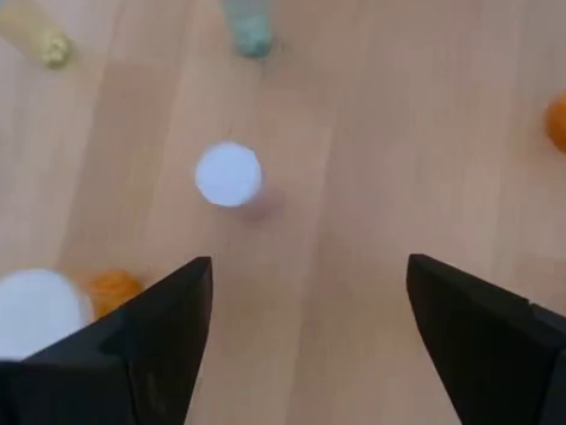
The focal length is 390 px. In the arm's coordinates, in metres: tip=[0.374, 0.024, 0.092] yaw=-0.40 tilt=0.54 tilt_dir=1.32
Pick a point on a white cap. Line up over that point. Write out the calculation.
White cap: pixel (35, 309)
Going straight down, the gripper lands at: (315, 275)
Offset right in the picture: about -0.111 m
Offset up in the picture: about -0.013 m
Picture right, in the arm's axes = (cos(yaw), sin(yaw)) = (cos(-0.40), sin(-0.40)) = (0.921, -0.389)
Picture up, in the arm's axes = (-sin(yaw), cos(yaw)) = (0.389, 0.921)
Move = offset right * picture right + offset up * picture up = -0.111 * (0.921, -0.389) + (-0.013) * (0.389, 0.921) = (-0.107, 0.031) m
Target = tip + move = (0.374, 0.024) + (-0.107, 0.031) = (0.267, 0.055) m
Length of the move = sqrt((-0.107)^2 + 0.031^2) = 0.111 m
Lined up to begin with (within 0.02 m)? 0.111 >= 0.02, so no
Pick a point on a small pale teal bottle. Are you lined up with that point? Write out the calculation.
Small pale teal bottle: pixel (244, 23)
Going straight down, the gripper lands at: (315, 275)
Offset right in the picture: about -0.035 m
Offset up in the picture: about 0.124 m
Picture right, in the arm's axes = (cos(yaw), sin(yaw)) = (cos(-0.40), sin(-0.40)) = (0.921, -0.389)
Picture up, in the arm's axes = (-sin(yaw), cos(yaw)) = (0.389, 0.921)
Move = offset right * picture right + offset up * picture up = -0.035 * (0.921, -0.389) + 0.124 * (0.389, 0.921) = (0.016, 0.128) m
Target = tip + move = (0.374, 0.024) + (0.016, 0.128) = (0.390, 0.152) m
Length of the move = sqrt(0.016^2 + 0.128^2) = 0.129 m
Lined up (within 0.02 m)? 0.129 >= 0.02, so no
